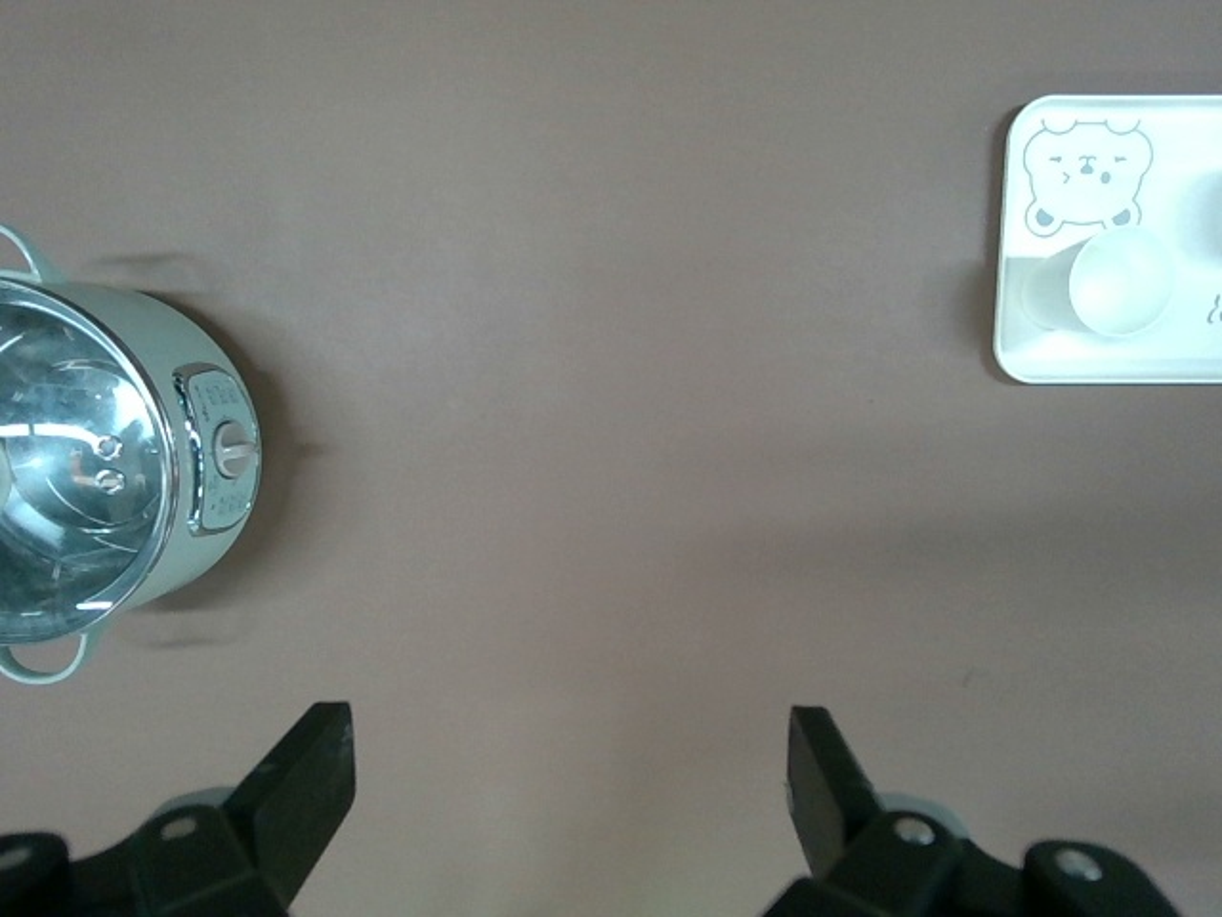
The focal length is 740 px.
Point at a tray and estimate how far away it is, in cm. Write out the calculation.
Position in the image: (1096, 163)
Edge pixels: (1108, 96), (1108, 383)
Size in pixels = 383 - 96 = 287 px
Real size ≈ 22.4 cm
Distance from the camera = focal length × real size / size in pixels = 740 × 22.4 / 287 = 57.8 cm
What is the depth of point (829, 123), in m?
0.578
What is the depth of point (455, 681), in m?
0.638
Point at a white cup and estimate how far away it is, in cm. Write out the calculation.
Position in the image: (1110, 285)
Edge pixels: (1098, 235), (1098, 333)
Size in pixels = 333 - 235 = 98 px
Real size ≈ 7.0 cm
Distance from the camera = focal length × real size / size in pixels = 740 × 7.0 / 98 = 52.9 cm
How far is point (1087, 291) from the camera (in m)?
0.546
